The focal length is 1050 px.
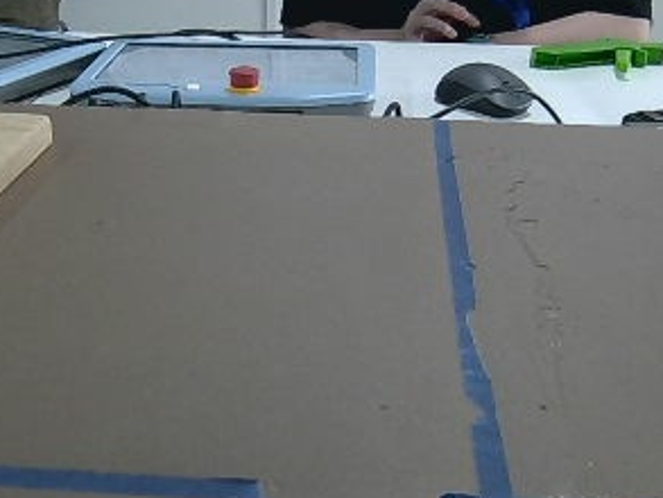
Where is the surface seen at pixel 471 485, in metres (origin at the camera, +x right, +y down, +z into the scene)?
(0.043, 0.073, 0.327)

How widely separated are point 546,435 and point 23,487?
0.17 metres

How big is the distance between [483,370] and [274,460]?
9.7 centimetres

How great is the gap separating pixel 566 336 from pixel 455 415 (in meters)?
0.08

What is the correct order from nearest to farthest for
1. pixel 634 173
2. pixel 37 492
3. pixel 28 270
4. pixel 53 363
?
pixel 37 492, pixel 53 363, pixel 28 270, pixel 634 173

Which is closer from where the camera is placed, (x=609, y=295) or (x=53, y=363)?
(x=53, y=363)

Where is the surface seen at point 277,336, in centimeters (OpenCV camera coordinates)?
(-2.1, 3.4, 40.9)

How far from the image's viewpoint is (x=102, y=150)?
60.6 cm

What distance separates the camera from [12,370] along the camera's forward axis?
1.239 feet

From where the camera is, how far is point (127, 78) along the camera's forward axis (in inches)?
40.93

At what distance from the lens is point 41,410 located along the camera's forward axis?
0.35 meters

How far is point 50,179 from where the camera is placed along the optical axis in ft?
1.83

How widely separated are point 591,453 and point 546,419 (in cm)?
2.2

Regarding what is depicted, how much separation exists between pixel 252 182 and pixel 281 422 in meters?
0.23

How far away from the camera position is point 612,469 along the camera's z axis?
33.8 cm

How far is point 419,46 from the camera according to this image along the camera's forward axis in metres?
1.34

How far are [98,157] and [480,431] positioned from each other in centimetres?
32.2

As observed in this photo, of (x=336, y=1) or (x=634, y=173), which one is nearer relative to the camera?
(x=634, y=173)

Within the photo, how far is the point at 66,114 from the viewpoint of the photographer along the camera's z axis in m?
0.67

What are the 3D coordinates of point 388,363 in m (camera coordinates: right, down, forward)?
(0.021, 0.043, 0.394)

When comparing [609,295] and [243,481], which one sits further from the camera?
[609,295]

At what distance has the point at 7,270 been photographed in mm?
453

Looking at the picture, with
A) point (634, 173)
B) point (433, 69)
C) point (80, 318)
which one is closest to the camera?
point (80, 318)
